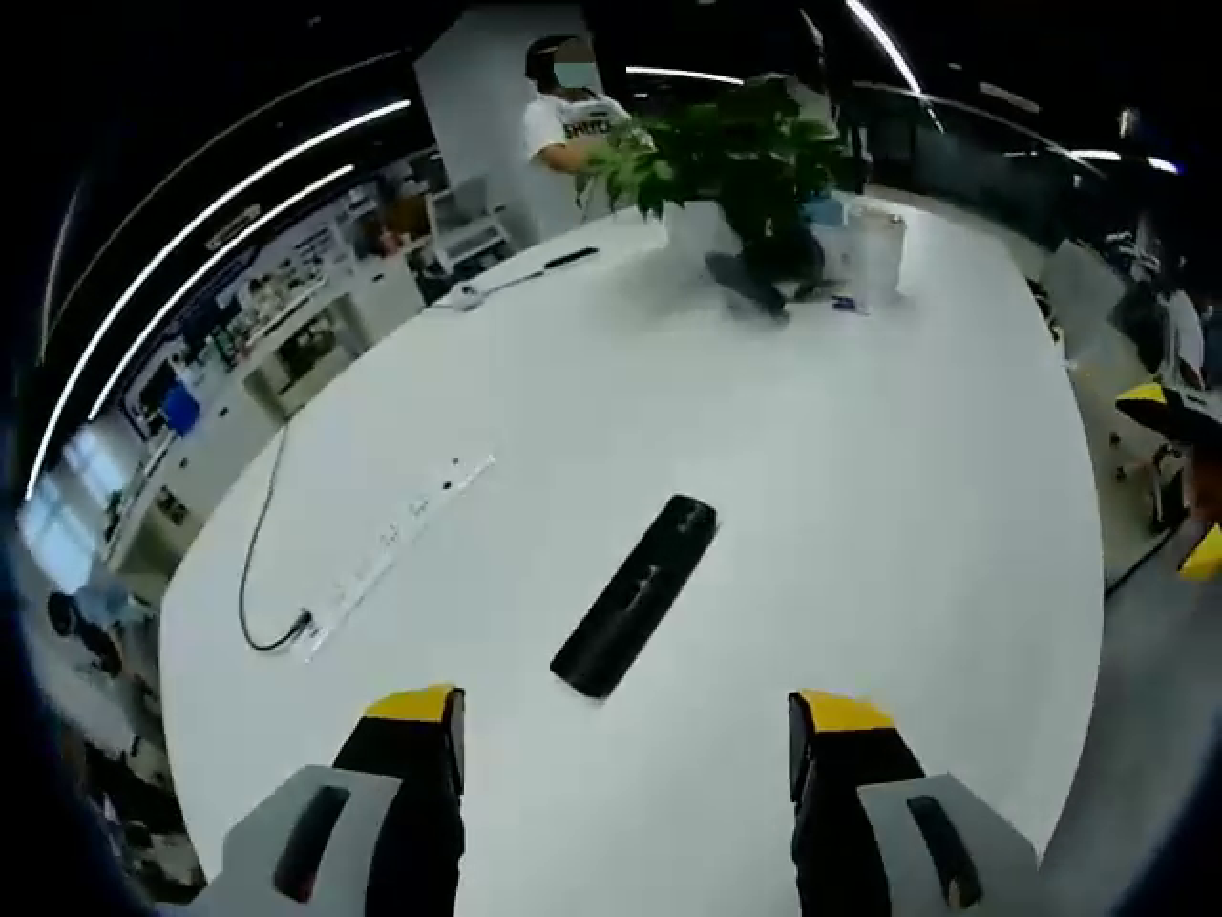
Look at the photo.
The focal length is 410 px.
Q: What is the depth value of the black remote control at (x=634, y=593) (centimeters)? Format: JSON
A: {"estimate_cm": 25.1}
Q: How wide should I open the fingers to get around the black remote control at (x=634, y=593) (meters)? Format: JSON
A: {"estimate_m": 0.040}
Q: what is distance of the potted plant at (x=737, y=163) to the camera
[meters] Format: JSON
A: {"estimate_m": 0.361}
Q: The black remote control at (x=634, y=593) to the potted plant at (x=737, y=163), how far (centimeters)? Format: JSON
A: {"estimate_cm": 49.6}
